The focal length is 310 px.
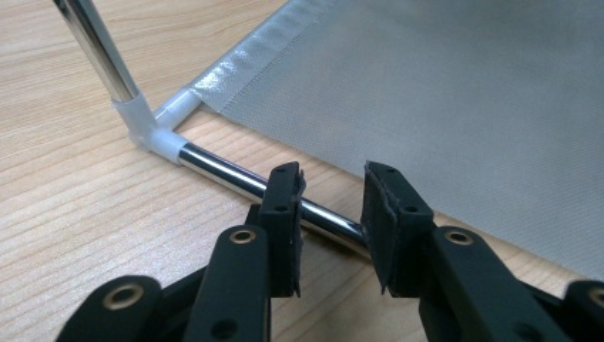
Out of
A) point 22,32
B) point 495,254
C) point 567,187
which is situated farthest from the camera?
point 22,32

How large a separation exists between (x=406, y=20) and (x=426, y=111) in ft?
0.279

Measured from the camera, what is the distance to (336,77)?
16.8cm

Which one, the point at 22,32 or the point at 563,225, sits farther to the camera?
the point at 22,32

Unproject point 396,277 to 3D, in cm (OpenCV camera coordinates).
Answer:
(2.3, 2.6, 7.6)

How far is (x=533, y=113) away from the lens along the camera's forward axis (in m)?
0.155

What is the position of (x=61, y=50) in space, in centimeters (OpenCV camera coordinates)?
(-14.1, -7.1, 18.0)

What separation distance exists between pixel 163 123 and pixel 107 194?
0.038 meters

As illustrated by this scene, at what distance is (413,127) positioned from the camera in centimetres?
14.8

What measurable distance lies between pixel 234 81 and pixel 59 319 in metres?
0.124

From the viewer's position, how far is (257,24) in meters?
0.200

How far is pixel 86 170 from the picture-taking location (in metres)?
0.131

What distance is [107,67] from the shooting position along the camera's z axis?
0.087 m

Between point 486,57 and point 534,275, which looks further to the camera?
point 486,57

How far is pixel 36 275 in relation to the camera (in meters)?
0.106

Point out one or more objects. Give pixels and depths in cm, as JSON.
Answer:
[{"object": "white corner joint", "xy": [153, 128], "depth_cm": 13.1}]

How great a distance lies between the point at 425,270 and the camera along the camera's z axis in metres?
0.073

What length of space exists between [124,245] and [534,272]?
0.147 meters
